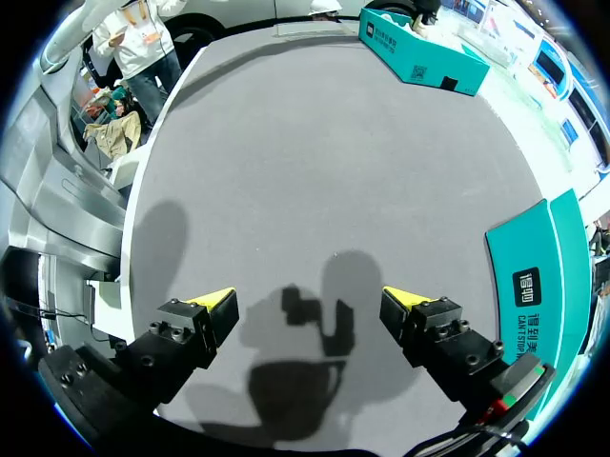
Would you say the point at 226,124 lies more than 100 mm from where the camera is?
yes
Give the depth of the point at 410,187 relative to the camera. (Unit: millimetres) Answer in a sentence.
That's 276 mm.
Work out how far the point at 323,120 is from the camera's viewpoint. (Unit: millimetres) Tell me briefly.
Around 329 mm.
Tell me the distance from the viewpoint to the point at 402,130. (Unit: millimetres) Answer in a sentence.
Its depth is about 318 mm.
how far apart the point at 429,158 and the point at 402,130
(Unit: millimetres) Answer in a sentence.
It's about 72 mm.
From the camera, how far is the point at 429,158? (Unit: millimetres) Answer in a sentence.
The camera is 295 mm from the point at 429,158.
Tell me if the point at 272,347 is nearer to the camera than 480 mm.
yes
